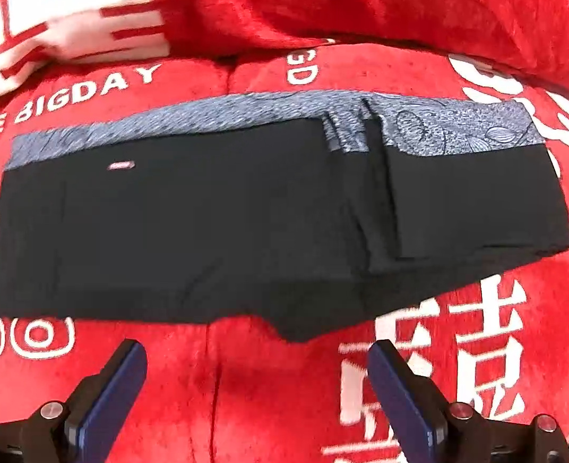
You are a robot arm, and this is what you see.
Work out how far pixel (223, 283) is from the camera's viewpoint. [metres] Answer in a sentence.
From where the picture was taken, pixel (223, 283) is about 0.248 m away.
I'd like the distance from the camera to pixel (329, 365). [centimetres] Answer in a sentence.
Pixel (329, 365) is at a depth of 24.5 cm.
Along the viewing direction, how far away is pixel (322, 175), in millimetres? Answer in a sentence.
In camera coordinates, pixel (322, 175) has a depth of 274 mm.
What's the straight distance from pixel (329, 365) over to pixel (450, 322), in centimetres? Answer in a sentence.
Pixel (329, 365) and pixel (450, 322) are 11.4 cm apart.
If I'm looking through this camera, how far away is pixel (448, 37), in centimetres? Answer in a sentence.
Along the camera's viewing axis, pixel (448, 37) is 31.3 cm out.
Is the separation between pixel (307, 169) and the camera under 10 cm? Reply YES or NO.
NO
